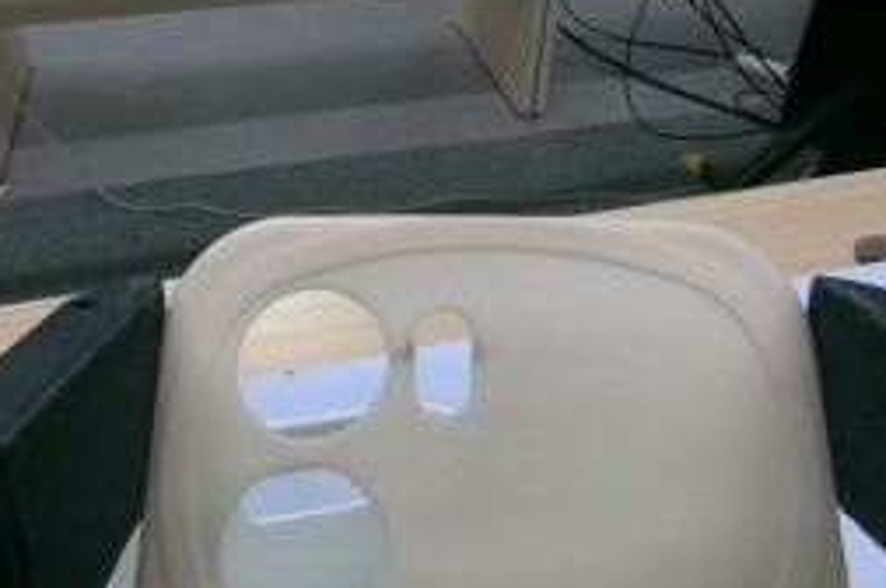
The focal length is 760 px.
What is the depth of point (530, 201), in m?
1.558
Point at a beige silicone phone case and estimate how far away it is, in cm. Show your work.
Position in the image: (583, 537)
Edges: (155, 449), (824, 449)
Apparent size = 824 − 155 = 669 px
Physical size ≈ 7.8 cm
Distance from the camera = focal length × physical size / apparent size = 760 × 7.8 / 669 = 8.9 cm
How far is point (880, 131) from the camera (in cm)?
135.6
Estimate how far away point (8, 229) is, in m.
1.489
